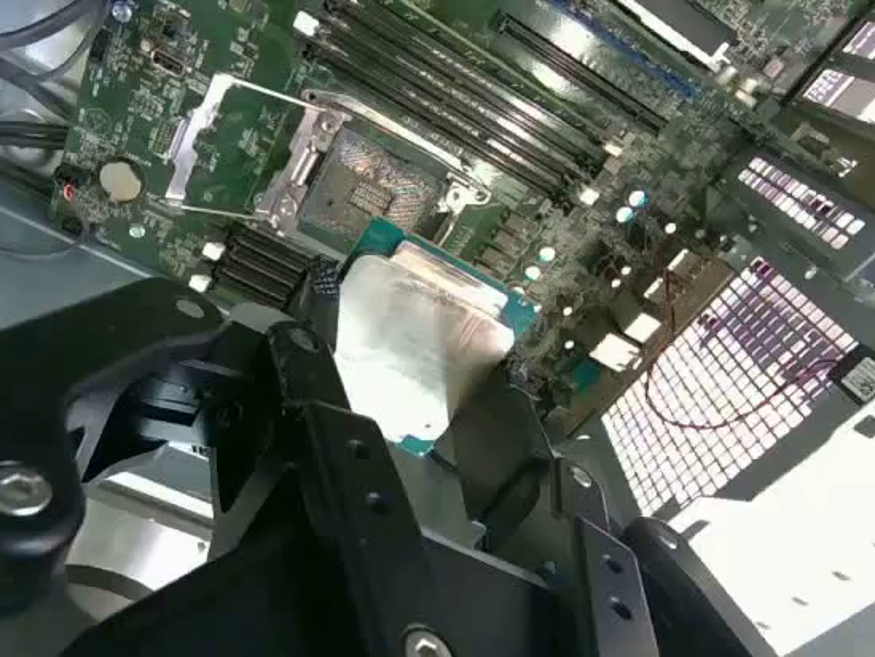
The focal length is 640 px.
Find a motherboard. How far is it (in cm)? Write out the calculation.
Location: (549, 139)
Edges: (58, 189), (706, 189)
Apparent size = 706 - 58 = 648 px
Real size ~ 31.3 cm
Depth = focal length * real size / apparent size = 640 * 31.3 / 648 = 30.9 cm
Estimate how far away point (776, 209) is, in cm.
25.7
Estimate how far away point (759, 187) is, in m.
0.278
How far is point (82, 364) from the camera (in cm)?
8.0
